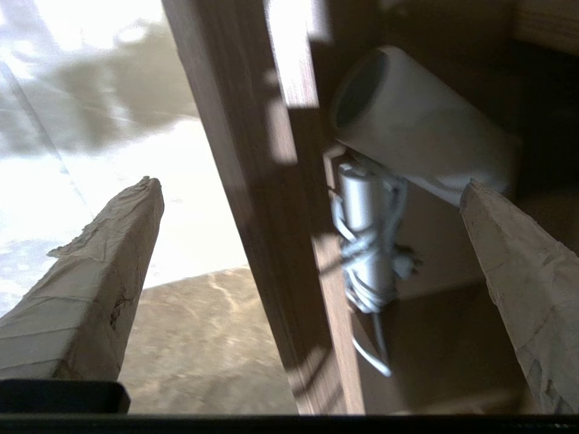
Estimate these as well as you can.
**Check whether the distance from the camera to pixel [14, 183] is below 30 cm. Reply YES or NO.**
NO

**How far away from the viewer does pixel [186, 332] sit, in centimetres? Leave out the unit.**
61.8

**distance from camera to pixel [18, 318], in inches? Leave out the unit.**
2.8

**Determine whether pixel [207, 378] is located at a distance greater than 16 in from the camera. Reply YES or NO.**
YES

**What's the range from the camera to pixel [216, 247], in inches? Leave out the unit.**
26.9

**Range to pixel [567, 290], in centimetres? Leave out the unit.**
7.5

